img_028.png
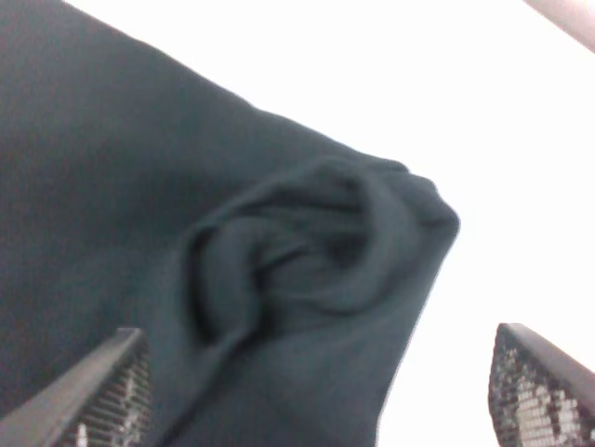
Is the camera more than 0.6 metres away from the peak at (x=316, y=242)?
no
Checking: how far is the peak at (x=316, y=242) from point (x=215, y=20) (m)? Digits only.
0.124
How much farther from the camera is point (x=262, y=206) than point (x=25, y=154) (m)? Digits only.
0.039
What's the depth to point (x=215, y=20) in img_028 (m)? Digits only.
0.284
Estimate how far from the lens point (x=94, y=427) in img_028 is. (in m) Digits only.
0.098
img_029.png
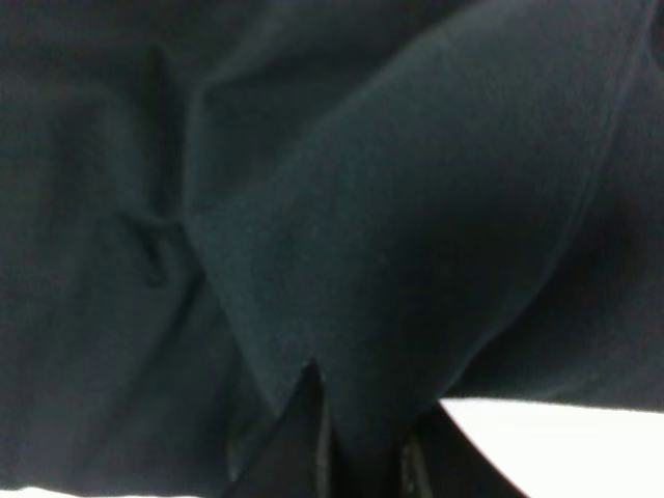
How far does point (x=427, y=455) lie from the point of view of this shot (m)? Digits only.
0.088
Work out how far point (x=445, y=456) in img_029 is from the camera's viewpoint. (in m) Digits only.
0.086
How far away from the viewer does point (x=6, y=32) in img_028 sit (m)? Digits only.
0.251
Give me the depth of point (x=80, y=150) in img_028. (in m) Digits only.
0.262
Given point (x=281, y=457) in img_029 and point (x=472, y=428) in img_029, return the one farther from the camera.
point (x=472, y=428) in img_029
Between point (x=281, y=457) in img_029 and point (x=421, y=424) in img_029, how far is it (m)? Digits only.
0.022
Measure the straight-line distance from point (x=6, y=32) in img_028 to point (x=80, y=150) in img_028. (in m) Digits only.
0.059
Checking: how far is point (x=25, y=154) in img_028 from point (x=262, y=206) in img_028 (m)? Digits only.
0.113
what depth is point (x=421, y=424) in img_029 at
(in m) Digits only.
0.095
